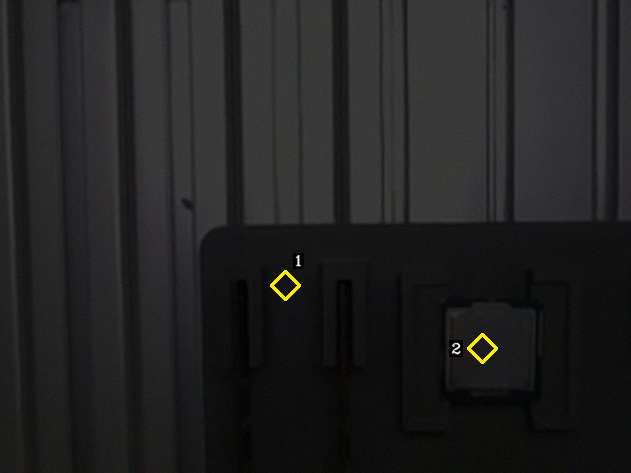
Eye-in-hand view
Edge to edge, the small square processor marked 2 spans 1.3 in.
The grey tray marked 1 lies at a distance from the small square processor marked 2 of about 2.9 in.
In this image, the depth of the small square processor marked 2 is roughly 13.0 in.
